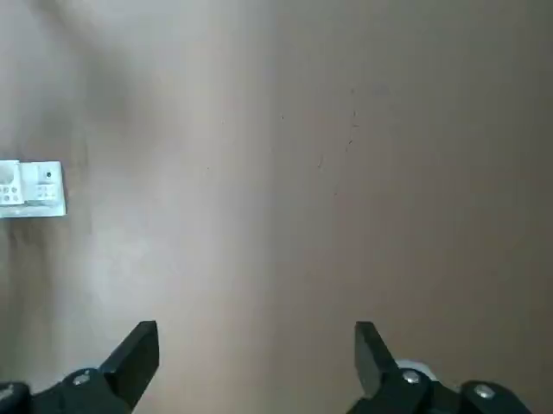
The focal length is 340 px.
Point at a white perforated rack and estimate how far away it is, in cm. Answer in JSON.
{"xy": [31, 185], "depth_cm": 60.8}
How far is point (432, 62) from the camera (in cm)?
54.7
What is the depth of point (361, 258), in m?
0.59
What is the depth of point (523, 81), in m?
0.54
